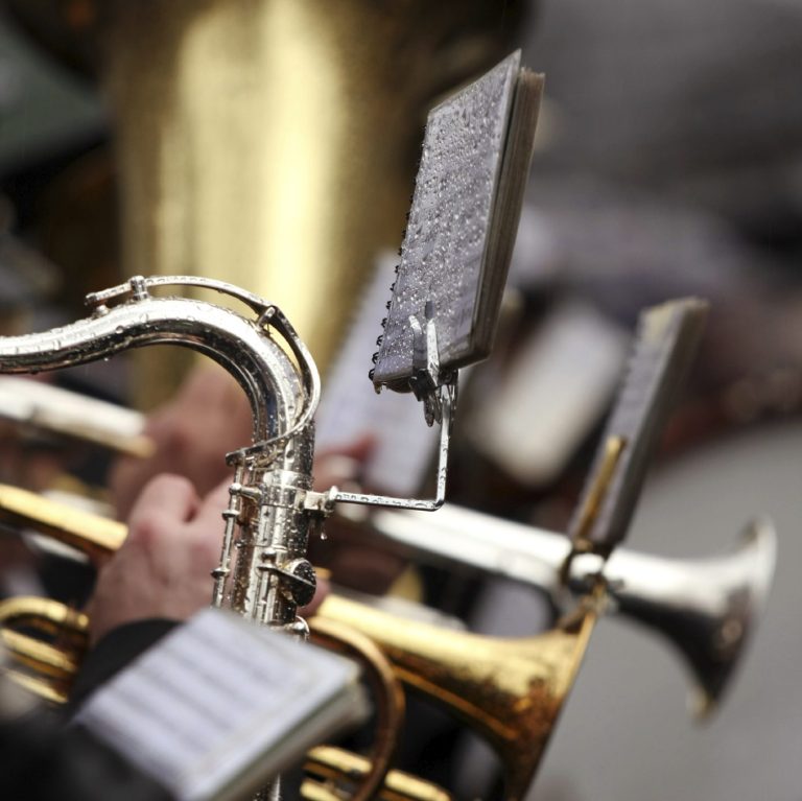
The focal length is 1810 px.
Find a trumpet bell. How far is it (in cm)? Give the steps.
Position in the image: (708, 608)
Edge pixels: (689, 700), (762, 518)
Apparent size = √((762 - 689)² + (700 - 518)²) = 196 px
Real size ≈ 13.0 cm
Distance from the camera = focal length × real size / apparent size = 1810 × 13.0 / 196 = 120.1 cm
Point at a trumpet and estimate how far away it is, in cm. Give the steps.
Position in the image: (624, 580)
Edge pixels: (352, 514), (759, 617)
Apparent size = √((759 - 352)² + (617 - 514)²) = 420 px
Real size ≈ 27.0 cm
Distance from the camera = focal length × real size / apparent size = 1810 × 27.0 / 420 = 116.4 cm
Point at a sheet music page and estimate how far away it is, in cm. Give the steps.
Position in the image: (374, 408)
Edge pixels: (380, 258), (393, 494)
Apparent size = √((393 - 380)² + (494 - 258)²) = 236 px
Real size ≈ 13.3 cm
Distance from the camera = focal length × real size / apparent size = 1810 × 13.3 / 236 = 102.0 cm
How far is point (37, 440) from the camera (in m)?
1.25
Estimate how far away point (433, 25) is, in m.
1.21
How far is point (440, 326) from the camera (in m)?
0.69
